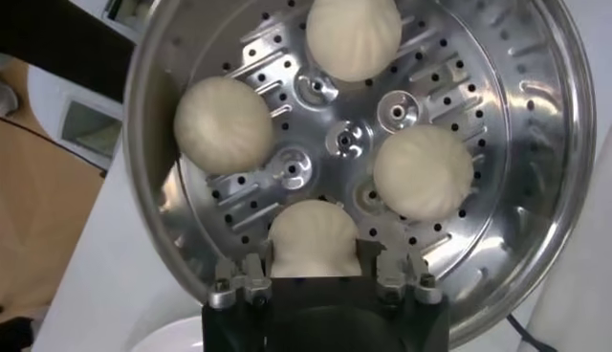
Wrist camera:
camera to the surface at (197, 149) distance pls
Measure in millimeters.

It's roughly 228 mm from the lens.

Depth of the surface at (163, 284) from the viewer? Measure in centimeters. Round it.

The camera is 41 cm from the surface at (163, 284).

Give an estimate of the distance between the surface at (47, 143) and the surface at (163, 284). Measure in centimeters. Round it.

That's roughly 113 cm.

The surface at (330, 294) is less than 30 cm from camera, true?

Yes

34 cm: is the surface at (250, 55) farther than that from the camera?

No

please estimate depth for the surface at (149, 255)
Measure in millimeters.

The surface at (149, 255) sits about 413 mm away.

